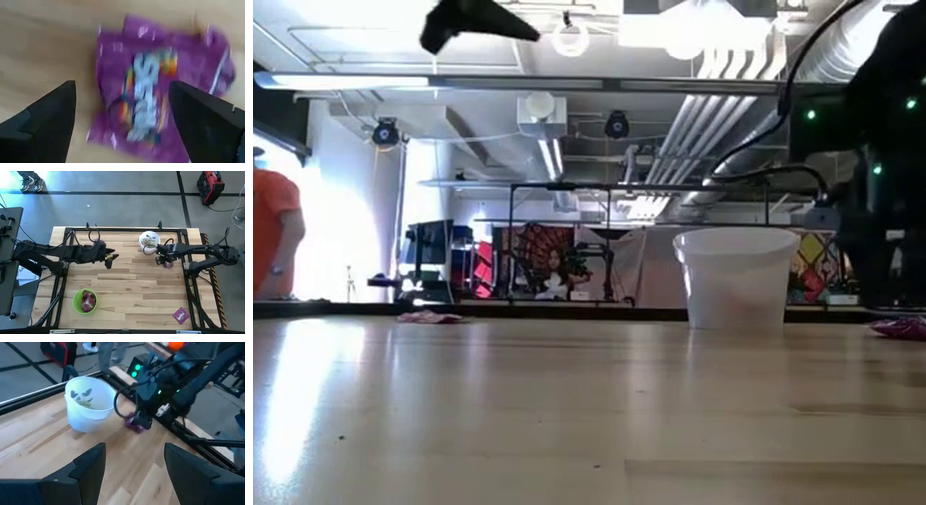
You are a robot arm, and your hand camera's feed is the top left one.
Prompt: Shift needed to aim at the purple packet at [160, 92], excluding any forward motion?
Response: 2.1cm right, 1.0cm down

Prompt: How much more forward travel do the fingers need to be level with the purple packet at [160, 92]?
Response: 1.4cm

